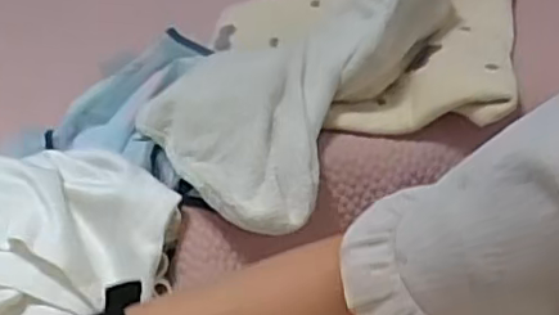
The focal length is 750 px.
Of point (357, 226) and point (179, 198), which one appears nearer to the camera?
point (357, 226)

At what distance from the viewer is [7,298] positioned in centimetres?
60.3

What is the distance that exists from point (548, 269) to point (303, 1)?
0.56m

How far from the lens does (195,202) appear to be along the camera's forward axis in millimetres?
663

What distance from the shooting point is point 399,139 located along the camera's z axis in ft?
2.23

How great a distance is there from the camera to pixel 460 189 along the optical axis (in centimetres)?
35.8

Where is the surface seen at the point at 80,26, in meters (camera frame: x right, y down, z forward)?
(-0.325, -0.214, 1.240)

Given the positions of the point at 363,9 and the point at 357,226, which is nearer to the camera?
the point at 357,226

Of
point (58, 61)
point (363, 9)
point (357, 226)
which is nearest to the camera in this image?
point (357, 226)

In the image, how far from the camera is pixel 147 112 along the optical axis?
2.294ft

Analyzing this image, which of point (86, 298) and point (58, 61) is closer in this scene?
point (86, 298)

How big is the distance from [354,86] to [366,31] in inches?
2.45

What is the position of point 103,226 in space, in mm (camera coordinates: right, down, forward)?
(-154, 61, 658)

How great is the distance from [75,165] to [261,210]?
0.20m

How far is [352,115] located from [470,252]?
0.35 metres

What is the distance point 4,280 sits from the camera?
617mm

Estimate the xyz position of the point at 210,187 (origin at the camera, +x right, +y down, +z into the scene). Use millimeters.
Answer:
(-58, 25, 634)

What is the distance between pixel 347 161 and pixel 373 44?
10.8cm

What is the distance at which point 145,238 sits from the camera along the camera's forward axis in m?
0.64

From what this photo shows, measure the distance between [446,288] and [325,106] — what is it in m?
0.35

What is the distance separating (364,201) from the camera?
26.60 inches

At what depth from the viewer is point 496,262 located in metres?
0.34

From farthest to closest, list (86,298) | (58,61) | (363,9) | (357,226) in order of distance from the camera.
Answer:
(58,61), (363,9), (86,298), (357,226)
